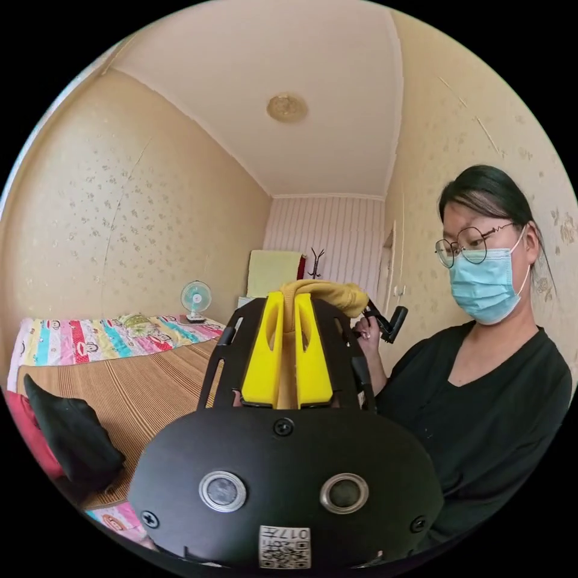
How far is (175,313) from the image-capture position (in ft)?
6.17

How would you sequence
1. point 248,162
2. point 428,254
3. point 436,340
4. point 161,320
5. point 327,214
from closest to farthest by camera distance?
1. point 436,340
2. point 428,254
3. point 161,320
4. point 248,162
5. point 327,214

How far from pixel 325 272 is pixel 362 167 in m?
1.90

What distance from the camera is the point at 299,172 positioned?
254.0cm

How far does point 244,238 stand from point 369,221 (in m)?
2.32

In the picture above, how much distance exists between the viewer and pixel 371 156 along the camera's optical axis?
178.5cm

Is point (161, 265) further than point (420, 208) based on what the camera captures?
Yes

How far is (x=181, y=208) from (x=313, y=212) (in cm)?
238.5

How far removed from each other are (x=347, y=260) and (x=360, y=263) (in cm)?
25.1

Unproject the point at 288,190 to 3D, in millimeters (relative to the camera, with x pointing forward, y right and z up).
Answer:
(3161, -78, 2157)

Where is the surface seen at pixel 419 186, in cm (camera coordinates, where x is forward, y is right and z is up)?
(91.1, 97.5, 81.5)

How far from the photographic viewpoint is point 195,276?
2116mm

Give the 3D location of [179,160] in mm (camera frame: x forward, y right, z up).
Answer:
(1407, -1379, 1636)

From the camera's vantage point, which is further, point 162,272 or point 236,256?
point 236,256

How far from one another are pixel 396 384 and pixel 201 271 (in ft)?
8.12

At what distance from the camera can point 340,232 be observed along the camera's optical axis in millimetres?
2939

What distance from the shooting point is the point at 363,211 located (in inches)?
110.67

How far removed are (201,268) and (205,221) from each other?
2.188 feet

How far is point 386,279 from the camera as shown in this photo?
2554mm

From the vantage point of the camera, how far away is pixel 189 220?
1.84 meters

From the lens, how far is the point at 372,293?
2703 millimetres

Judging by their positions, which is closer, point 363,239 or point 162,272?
point 162,272

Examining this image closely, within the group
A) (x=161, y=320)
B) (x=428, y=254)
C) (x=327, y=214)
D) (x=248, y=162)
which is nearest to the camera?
(x=428, y=254)
